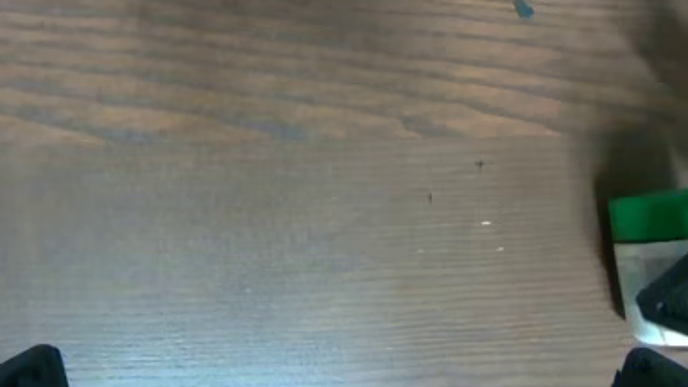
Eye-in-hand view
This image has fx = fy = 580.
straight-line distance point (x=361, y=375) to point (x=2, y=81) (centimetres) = 24.9
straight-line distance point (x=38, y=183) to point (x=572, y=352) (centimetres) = 32.0
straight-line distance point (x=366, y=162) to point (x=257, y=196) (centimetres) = 6.6
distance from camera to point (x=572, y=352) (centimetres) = 35.8
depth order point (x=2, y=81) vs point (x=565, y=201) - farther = point (x=565, y=201)
